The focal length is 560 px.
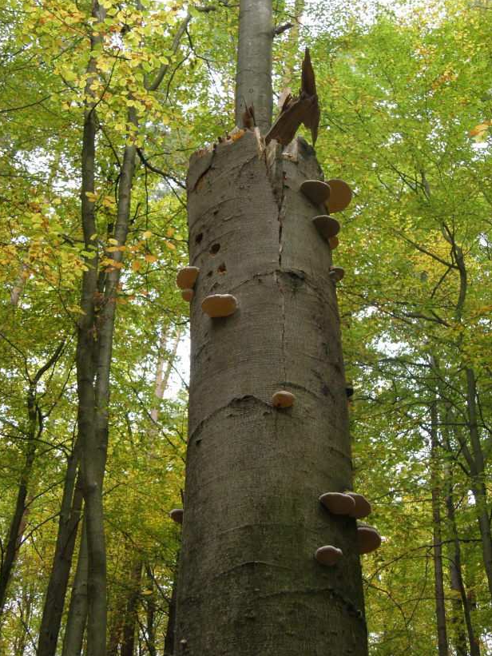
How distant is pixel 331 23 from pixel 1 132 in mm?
7393

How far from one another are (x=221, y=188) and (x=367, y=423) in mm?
9563

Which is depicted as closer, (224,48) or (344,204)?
(344,204)

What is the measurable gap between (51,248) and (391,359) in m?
7.97

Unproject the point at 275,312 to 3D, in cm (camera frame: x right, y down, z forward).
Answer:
(11, -6, 204)

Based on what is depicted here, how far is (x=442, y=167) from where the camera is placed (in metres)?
11.3

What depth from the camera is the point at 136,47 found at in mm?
6504

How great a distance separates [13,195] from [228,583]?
10.7 metres

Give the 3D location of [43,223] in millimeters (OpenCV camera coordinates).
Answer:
(-2258, -1167, 6242)

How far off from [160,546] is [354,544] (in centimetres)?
1280

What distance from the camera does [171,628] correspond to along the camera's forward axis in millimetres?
11995

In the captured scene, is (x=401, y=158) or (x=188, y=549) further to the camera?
(x=401, y=158)

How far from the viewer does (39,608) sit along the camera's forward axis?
22637 millimetres

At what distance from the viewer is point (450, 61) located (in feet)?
42.3

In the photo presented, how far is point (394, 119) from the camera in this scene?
11306 millimetres

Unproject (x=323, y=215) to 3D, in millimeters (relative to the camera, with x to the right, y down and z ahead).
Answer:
(342, -495, 2461)

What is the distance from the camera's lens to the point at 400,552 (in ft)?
42.9

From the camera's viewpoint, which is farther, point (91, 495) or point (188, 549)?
point (91, 495)

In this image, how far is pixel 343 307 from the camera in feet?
39.0

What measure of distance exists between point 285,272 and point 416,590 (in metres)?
15.2

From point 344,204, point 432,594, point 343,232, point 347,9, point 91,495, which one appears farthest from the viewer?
point 432,594

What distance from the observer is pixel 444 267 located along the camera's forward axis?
15.7m

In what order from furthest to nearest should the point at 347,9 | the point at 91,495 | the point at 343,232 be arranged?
1. the point at 347,9
2. the point at 343,232
3. the point at 91,495
